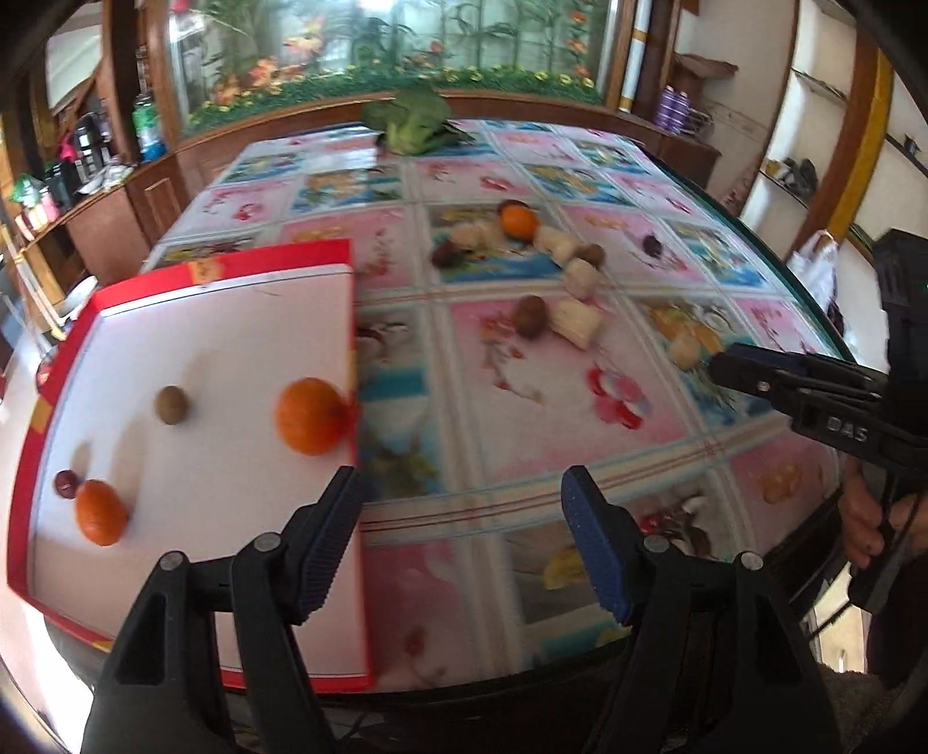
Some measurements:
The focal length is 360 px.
Does a 50 mm opening suffice to grasp the brown round nut at pixel 529,318 across its width?
a) Yes b) No
a

What is the distance between the camera and the brown round nut at pixel 529,318?
a) 138 mm b) 203 mm
b

Report the depth value at the green vegetable at pixel 413,121.
a) 2745 mm b) 736 mm c) 1421 mm d) 381 mm
d

